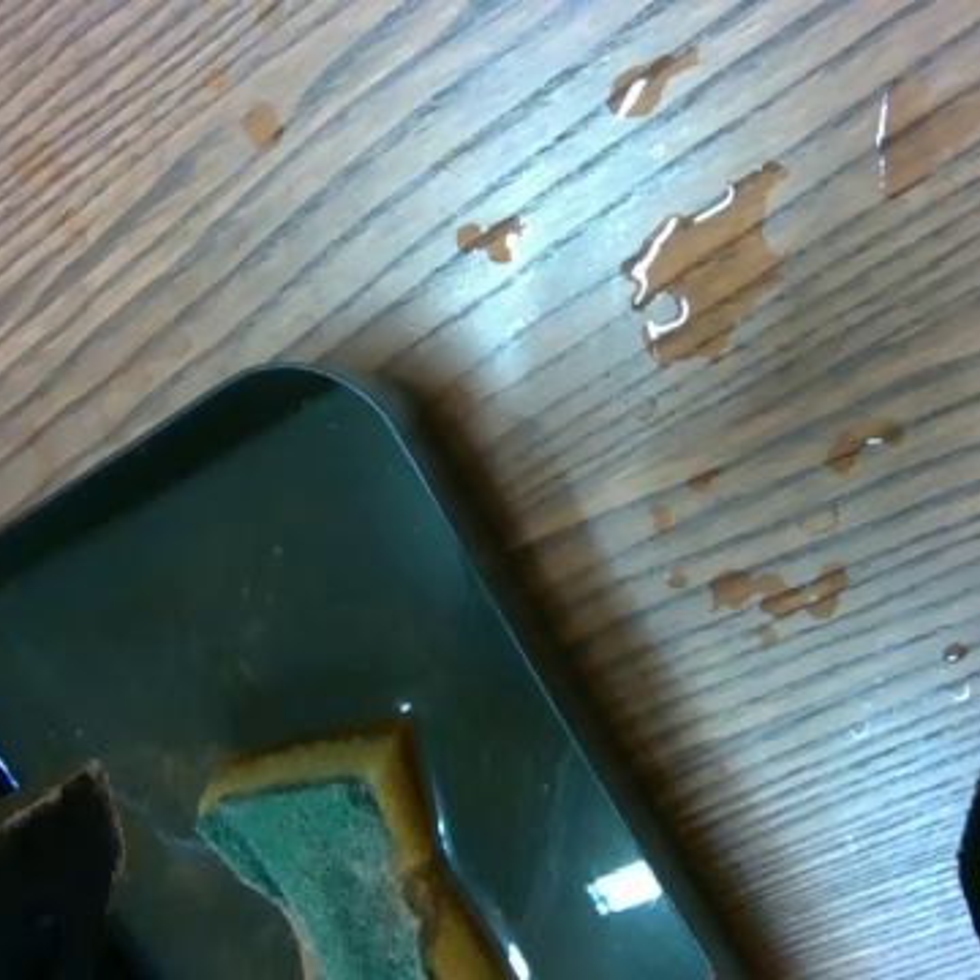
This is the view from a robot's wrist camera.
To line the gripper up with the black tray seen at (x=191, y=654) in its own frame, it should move 9.5 centimeters to the left and 7.1 centimeters down.
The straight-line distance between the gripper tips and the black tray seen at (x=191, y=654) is 17.4 centimeters.
